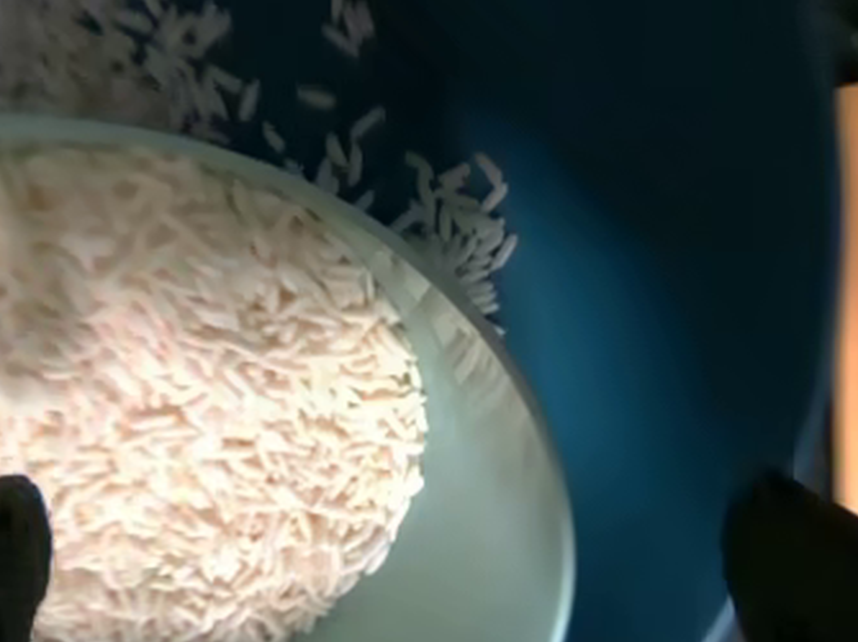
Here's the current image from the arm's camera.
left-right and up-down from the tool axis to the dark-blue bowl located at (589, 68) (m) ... right: 0.03 and up: 0.04
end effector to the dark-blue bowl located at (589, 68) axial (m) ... 0.04
